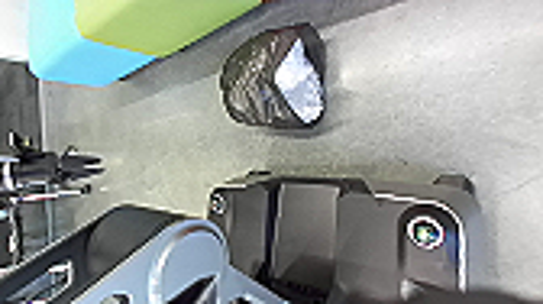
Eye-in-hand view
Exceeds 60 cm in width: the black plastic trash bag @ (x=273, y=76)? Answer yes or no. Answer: no
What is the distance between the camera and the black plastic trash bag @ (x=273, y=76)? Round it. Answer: Measured from the camera, the black plastic trash bag @ (x=273, y=76) is 79 cm away.
